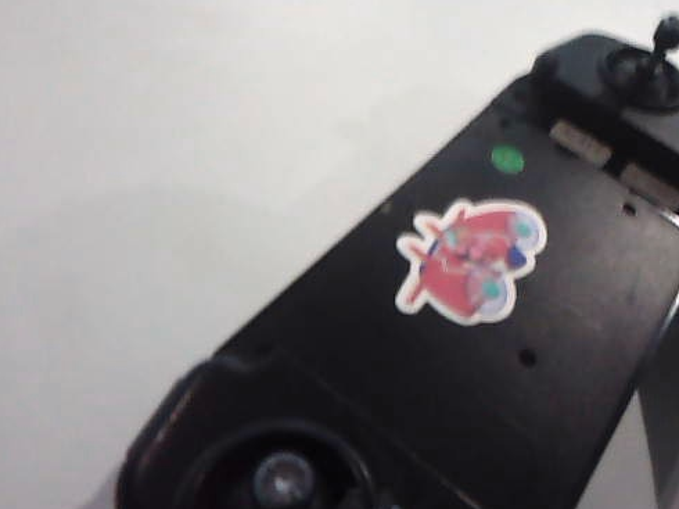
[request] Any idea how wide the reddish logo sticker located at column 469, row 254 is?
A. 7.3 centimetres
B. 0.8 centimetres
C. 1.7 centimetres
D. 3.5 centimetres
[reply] D
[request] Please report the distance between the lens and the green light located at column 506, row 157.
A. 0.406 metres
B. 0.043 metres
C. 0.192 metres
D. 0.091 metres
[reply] C
